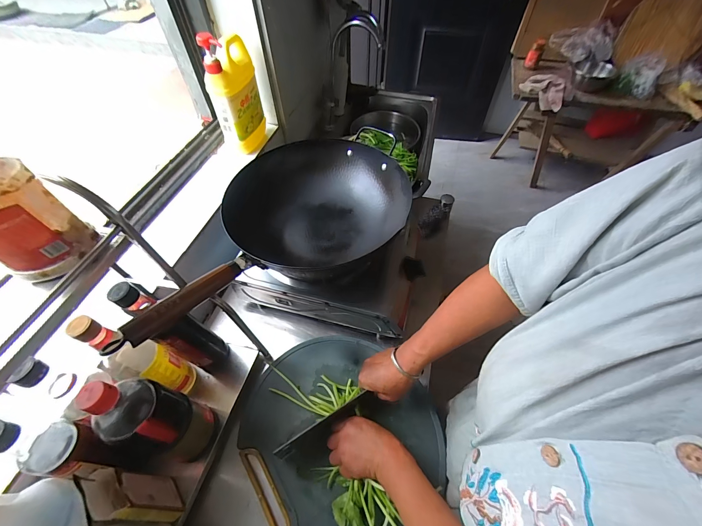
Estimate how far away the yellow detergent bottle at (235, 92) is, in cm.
71.9
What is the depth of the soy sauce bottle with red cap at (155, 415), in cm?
43.8
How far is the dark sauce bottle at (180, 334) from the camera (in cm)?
50.3
